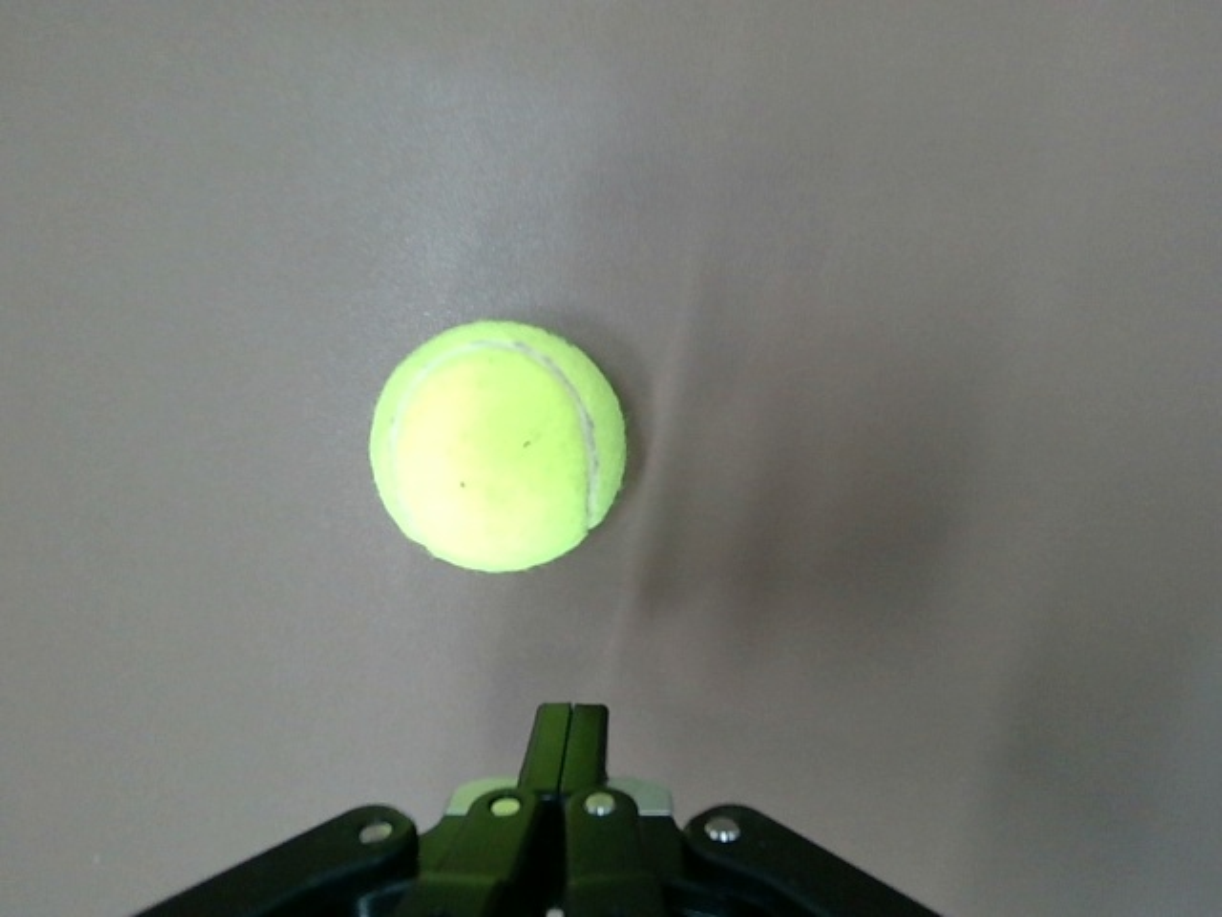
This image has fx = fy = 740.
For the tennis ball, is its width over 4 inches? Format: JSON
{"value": false}
